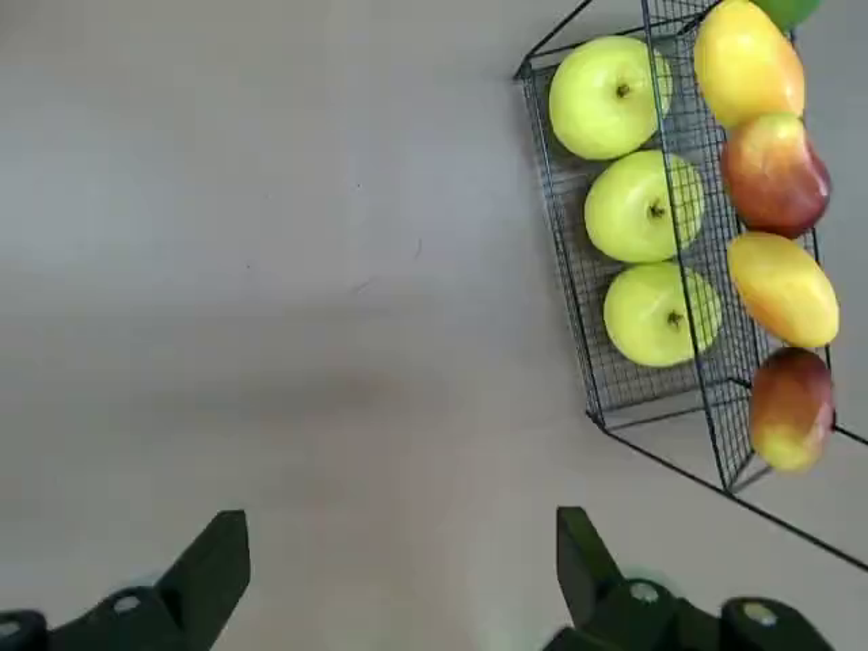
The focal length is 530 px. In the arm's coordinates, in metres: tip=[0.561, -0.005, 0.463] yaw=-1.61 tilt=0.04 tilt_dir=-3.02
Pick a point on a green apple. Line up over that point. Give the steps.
Green apple: pixel (601, 95)
Going straight down, the gripper lands at: (427, 316)
Offset right in the image ≈ 0.161 m
Offset up in the image ≈ 0.210 m
Image right, in the arm's axes = (cos(yaw), sin(yaw)) = (cos(-1.61), sin(-1.61)) = (-0.039, -0.999)
Image up, in the arm's axes = (-sin(yaw), cos(yaw)) = (0.999, -0.039)
Move = offset right × image right + offset up × image up = 0.161 × (-0.039, -0.999) + 0.210 × (0.999, -0.039) = (0.204, -0.169) m
New position = tip + move = (0.561, -0.005) + (0.204, -0.169) = (0.765, -0.174) m
Length of the move = √(0.204² + (-0.169)²) = 0.265 m
Already lined up (within 0.02 m)? 0.265 ≥ 0.02, so no
